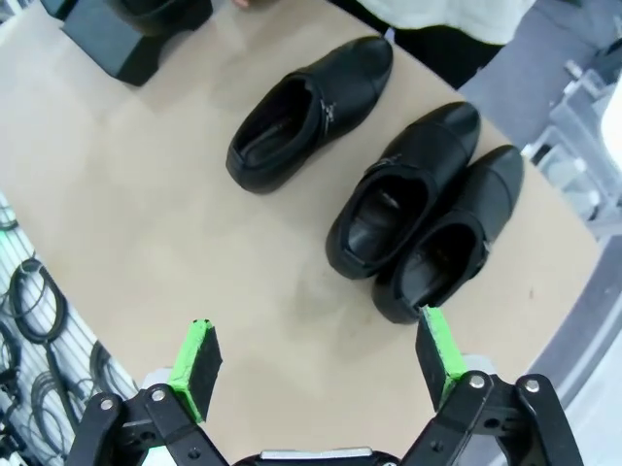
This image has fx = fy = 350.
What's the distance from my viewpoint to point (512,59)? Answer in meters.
approximately 1.353 meters
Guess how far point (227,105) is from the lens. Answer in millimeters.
approximately 441 millimeters
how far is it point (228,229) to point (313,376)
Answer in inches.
approximately 8.3 inches
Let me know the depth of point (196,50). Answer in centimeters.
approximately 45.0 centimeters
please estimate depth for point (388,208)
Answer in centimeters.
approximately 38.4 centimeters
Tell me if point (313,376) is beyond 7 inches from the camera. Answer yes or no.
yes
